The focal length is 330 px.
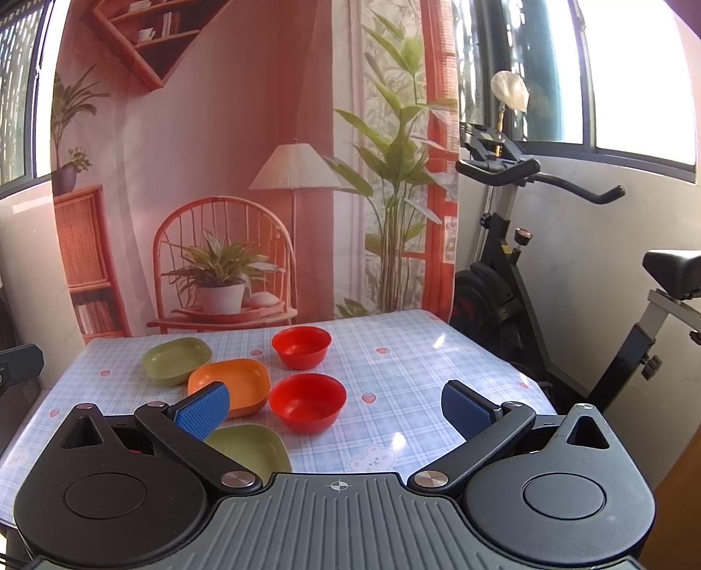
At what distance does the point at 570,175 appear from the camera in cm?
86.9

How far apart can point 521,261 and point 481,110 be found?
0.808 m

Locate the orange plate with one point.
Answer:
(228, 383)

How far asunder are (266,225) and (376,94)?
489 mm

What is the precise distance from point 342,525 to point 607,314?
1152mm

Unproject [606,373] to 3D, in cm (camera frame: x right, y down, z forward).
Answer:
(62.8, 15.7, 55.5)

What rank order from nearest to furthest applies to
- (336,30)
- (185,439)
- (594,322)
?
(185,439) < (336,30) < (594,322)

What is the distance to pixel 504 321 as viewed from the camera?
923 mm

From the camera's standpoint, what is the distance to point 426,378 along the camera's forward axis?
1.987 ft

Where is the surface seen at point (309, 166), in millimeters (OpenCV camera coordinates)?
(-70, -376, 829)

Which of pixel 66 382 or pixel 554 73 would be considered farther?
pixel 554 73

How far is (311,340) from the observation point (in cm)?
69.9

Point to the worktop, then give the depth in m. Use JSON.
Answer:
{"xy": [394, 363], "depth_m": 0.657}

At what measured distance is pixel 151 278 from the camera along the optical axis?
85.9cm

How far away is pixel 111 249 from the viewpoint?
790 millimetres

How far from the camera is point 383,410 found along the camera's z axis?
1.735 feet

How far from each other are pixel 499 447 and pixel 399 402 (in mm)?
503

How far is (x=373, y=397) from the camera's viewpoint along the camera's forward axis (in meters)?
0.563

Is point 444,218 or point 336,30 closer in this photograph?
point 336,30
